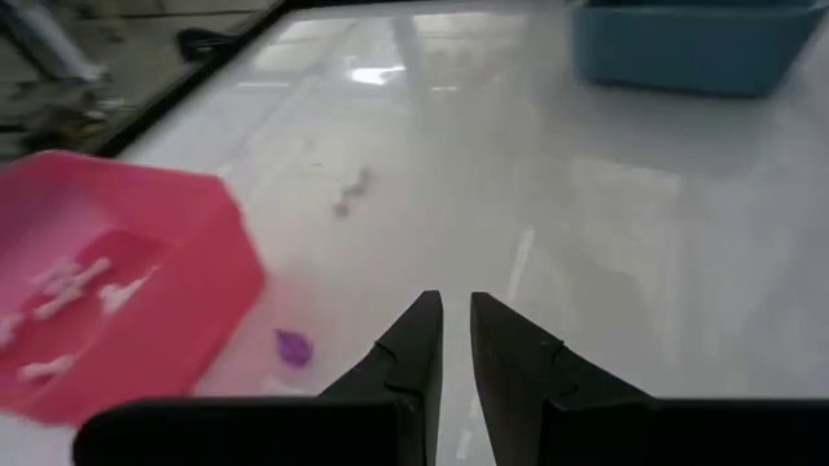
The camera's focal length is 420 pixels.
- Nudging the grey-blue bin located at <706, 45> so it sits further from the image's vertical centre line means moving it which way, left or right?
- right
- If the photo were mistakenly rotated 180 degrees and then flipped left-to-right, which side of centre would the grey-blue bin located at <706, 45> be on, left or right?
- right
